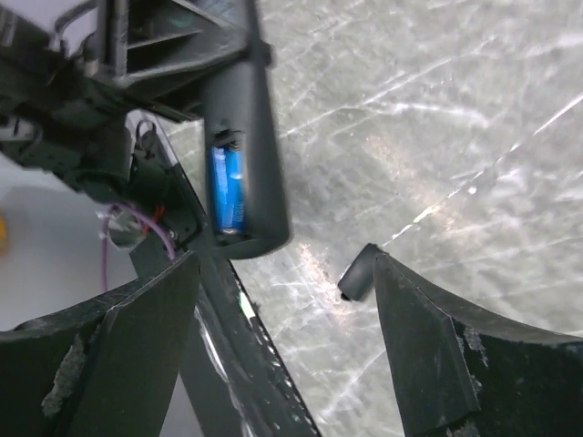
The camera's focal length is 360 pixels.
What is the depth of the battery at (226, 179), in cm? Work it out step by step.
Actual size: about 4.5 cm
Opposite edges: (225, 147), (230, 233)
Size in the image = sqrt((230 - 225)^2 + (233 - 147)^2) = 86 px
Distance = focal length * actual size / size in the image = 360 * 4.5 / 86 = 18.8 cm
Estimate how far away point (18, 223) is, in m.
0.624
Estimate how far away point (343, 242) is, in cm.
38.0
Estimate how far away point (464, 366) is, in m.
0.068
